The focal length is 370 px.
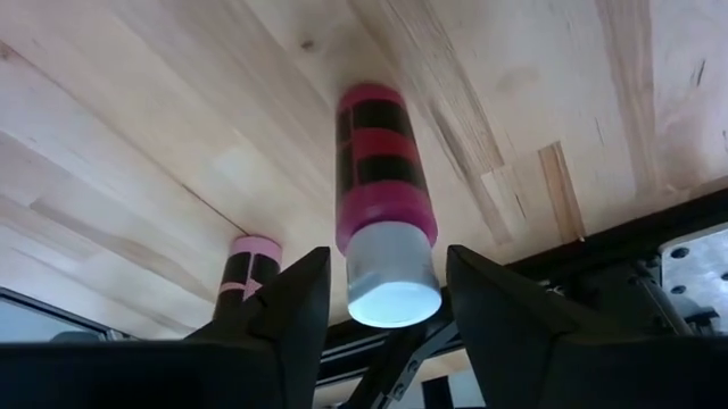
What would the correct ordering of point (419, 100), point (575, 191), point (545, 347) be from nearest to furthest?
point (545, 347) < point (419, 100) < point (575, 191)

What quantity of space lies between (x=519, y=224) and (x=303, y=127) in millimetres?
152

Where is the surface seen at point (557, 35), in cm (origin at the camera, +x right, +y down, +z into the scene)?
(8.2, -7.0, 15.2)

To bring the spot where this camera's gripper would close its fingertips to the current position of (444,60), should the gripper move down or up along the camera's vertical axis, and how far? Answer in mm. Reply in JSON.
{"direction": "up", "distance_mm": 80}

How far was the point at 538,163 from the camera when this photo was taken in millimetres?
202

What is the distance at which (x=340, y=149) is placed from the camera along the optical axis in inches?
5.68

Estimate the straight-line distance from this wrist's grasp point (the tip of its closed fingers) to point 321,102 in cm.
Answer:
9.3

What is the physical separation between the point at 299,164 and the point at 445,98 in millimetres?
80

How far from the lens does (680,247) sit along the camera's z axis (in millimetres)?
222

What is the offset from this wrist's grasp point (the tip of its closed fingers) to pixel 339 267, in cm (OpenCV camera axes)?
(-2.6, 2.7, 15.5)

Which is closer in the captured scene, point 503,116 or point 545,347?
point 545,347

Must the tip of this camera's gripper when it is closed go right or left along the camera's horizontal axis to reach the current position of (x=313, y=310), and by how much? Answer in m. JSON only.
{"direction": "left", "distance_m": 0.021}

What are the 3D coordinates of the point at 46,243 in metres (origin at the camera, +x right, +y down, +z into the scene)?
(-0.198, 0.025, 0.229)

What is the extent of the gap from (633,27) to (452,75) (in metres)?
0.07

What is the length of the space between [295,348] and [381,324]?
4.7cm

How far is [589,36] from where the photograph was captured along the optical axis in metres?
0.15

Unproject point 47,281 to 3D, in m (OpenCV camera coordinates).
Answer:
(-0.221, 0.055, 0.257)

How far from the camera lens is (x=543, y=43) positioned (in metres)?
0.15

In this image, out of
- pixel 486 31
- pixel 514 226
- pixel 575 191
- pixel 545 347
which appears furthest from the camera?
pixel 514 226

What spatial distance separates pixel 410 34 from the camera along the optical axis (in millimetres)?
149

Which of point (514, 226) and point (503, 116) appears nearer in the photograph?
point (503, 116)

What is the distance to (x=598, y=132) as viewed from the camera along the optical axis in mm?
189

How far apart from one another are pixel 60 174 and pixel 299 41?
0.15 m

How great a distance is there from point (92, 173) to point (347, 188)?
0.500ft

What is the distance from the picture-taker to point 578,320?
64mm

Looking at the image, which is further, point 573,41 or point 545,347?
point 573,41

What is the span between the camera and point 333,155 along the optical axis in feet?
0.63
